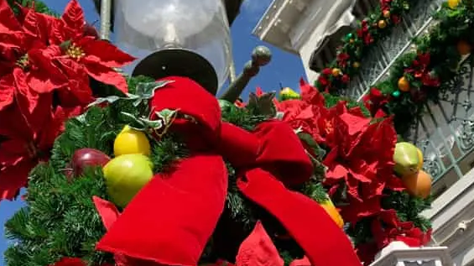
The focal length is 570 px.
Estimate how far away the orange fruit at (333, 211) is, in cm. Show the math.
Endpoints: (323, 200), (343, 226)
Physical size: about 10.1 cm
Size in the image = sqrt((343 - 323)^2 + (226 - 200)^2) = 33 px
Depth = focal length * physical size / size in the image = 570 * 10.1 / 33 = 174.5 cm
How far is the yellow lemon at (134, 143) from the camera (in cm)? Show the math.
Endpoints: (113, 144), (150, 144)
Physical size: about 9.8 cm
Size in the image = 150 - 113 = 37 px
Depth = focal length * physical size / size in the image = 570 * 9.8 / 37 = 151.0 cm
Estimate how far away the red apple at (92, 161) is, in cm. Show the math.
Endpoints: (71, 168), (109, 156)
Physical size: about 10.7 cm
Size in the image = sqrt((109 - 71)^2 + (168 - 156)^2) = 40 px
Depth = focal length * physical size / size in the image = 570 * 10.7 / 40 = 152.5 cm
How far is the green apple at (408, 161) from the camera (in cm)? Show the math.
Endpoints: (403, 141), (403, 177)
Physical size: about 14.1 cm
Size in the image = 177 - 141 = 36 px
Depth = focal length * physical size / size in the image = 570 * 14.1 / 36 = 223.2 cm
